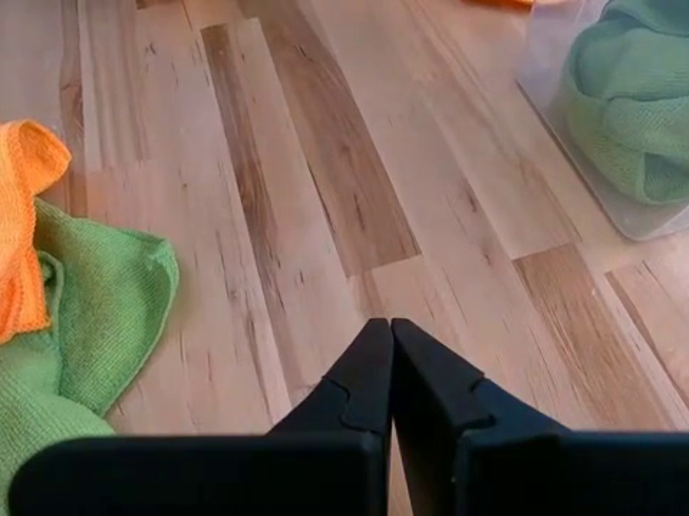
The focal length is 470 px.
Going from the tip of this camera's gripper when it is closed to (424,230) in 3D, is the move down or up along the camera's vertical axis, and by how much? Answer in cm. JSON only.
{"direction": "up", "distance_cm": 3.5}

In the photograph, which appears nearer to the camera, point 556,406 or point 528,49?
point 556,406

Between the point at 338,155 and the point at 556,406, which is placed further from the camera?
the point at 338,155

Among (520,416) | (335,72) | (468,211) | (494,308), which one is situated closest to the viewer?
(520,416)

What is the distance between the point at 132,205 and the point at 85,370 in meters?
0.101

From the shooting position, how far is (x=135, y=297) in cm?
23.9

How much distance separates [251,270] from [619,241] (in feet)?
0.668

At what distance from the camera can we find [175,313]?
0.802 feet

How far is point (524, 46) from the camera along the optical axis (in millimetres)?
329

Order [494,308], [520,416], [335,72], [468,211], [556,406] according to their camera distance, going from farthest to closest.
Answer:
[335,72], [468,211], [494,308], [556,406], [520,416]

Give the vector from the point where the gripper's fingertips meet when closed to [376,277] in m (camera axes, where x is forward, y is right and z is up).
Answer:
(0.141, 0.005, 0.008)

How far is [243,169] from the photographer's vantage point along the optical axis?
11.31 inches

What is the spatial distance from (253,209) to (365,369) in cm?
20.9

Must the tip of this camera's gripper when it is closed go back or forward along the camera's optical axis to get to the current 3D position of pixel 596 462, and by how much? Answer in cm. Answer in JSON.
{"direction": "back", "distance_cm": 7.5}

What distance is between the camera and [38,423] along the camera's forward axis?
187 millimetres

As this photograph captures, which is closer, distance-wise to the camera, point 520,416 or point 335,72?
point 520,416

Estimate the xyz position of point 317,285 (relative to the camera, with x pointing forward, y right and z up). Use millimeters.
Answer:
(249, -14, -15)

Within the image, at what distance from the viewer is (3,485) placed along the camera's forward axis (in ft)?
0.604

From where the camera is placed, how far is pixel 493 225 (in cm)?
26.2

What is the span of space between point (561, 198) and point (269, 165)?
17.6 cm

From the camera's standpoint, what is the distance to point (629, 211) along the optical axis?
0.257 metres

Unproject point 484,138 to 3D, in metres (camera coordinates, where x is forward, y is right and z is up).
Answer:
(0.292, 0.089, 0.076)

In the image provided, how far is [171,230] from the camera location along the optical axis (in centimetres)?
26.8

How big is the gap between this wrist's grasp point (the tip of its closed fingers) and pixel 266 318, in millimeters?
143

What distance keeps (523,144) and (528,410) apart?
257mm

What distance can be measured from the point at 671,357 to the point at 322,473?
25.1cm

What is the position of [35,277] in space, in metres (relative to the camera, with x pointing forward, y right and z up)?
(0.229, -0.152, -0.009)
